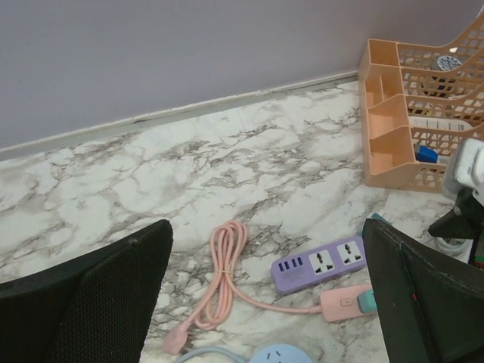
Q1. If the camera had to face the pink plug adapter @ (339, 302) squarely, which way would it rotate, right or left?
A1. right

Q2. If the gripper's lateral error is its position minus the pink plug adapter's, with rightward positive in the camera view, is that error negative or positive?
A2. negative

